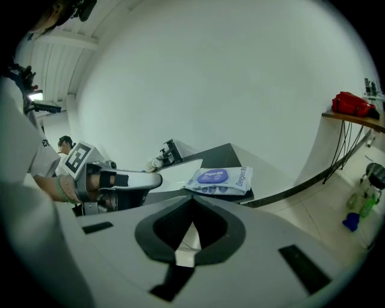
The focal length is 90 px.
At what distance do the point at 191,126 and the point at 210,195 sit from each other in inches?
19.67

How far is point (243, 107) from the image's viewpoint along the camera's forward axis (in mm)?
505

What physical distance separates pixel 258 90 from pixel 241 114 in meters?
0.20

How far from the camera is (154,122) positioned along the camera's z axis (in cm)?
69.3

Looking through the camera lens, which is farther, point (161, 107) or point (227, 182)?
point (161, 107)

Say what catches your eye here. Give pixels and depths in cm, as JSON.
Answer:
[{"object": "pack", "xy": [219, 179], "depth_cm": 25.0}]

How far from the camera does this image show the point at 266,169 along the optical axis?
1.941ft

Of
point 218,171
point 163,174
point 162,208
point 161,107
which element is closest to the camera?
point 162,208

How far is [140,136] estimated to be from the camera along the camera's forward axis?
77.4cm

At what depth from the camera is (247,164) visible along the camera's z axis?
62.1cm

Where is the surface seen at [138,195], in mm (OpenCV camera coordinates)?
(-94, 73, 134)

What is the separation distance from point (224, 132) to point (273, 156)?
0.41 metres

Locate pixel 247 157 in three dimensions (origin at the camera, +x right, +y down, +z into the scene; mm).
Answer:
(403, 32, 601)

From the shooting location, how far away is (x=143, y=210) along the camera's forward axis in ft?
0.22

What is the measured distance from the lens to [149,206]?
2.97 inches

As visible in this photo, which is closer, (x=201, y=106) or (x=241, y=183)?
(x=241, y=183)

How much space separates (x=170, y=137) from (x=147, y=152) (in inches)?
11.96

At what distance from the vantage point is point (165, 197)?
13.13 inches
